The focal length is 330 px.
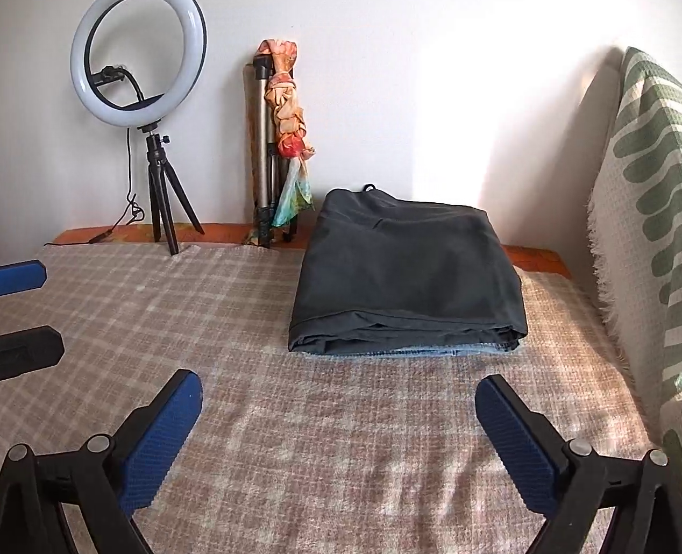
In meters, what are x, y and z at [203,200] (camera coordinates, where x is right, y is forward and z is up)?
(-0.266, 0.590, 0.149)

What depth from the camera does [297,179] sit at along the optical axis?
1.588 ft

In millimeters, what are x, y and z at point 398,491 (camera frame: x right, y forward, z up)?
(48, 227, -175)

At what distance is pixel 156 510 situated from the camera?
19.6cm

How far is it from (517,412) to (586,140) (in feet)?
1.855

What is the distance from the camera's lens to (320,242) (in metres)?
0.421

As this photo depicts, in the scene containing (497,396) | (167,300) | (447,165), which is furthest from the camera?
(447,165)

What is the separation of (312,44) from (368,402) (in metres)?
0.484

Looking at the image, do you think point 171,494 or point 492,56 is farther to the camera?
point 492,56

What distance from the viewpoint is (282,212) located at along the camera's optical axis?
0.486 m

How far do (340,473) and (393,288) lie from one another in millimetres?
196

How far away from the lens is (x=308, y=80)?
440 mm

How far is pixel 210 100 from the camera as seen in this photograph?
472mm

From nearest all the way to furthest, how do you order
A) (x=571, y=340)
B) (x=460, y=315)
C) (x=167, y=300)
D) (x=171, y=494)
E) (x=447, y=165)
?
1. (x=171, y=494)
2. (x=460, y=315)
3. (x=571, y=340)
4. (x=167, y=300)
5. (x=447, y=165)

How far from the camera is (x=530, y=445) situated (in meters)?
0.066

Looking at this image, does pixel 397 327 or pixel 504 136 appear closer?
pixel 397 327

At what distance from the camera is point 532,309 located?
40.5 cm

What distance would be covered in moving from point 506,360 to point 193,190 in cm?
59.3

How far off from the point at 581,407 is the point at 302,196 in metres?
0.481

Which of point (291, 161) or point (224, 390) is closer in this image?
point (224, 390)

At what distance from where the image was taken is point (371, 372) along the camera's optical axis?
332mm

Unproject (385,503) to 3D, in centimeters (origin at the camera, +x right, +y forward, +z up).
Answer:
(3.6, 21.7, -18.0)

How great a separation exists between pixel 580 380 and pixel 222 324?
17.36 inches
